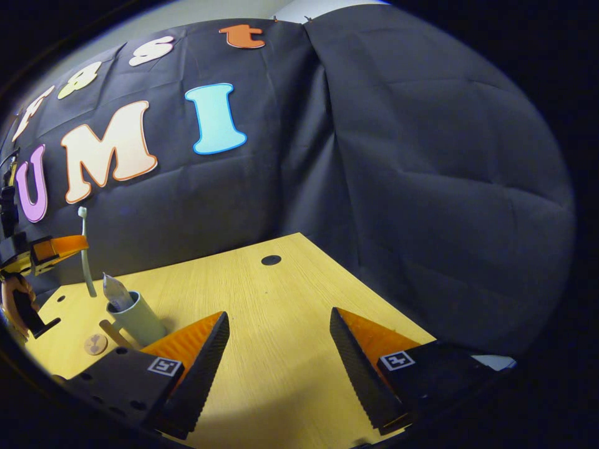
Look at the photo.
**Question:** what is distance of the surface at x=247, y=280 to the camera
(A) 10.6 inches
(B) 6.3 inches
(C) 17.7 inches
**Answer:** (C)

**Question:** Which is nearest the camera out of the surface at x=241, y=260 and the surface at x=194, y=315?
(A) the surface at x=241, y=260
(B) the surface at x=194, y=315
**Answer:** (B)

**Question:** Compute the depth of the surface at x=176, y=190 in camera coordinates.
(A) 78.9 inches
(B) 153.1 inches
(C) 21.0 inches
(D) 40.7 inches
**Answer:** (C)

**Question:** distance from camera to the surface at x=130, y=328?
(A) 7.5 inches
(B) 12.6 inches
**Answer:** (A)

**Question:** How distant is the surface at x=176, y=190 from the surface at x=247, y=280?
(A) 15.2 inches
(B) 10.0 inches
**Answer:** (A)

**Question:** Say whether the surface at x=343, y=214 sits closer to the lens than the surface at x=407, y=178 does.
(A) Yes
(B) No
**Answer:** (B)

